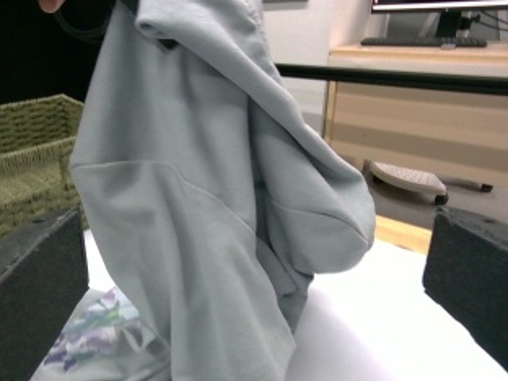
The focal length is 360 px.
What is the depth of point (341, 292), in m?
0.34
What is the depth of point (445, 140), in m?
1.25
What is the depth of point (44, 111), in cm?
60.6
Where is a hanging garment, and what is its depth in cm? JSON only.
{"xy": [204, 202], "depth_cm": 18.5}
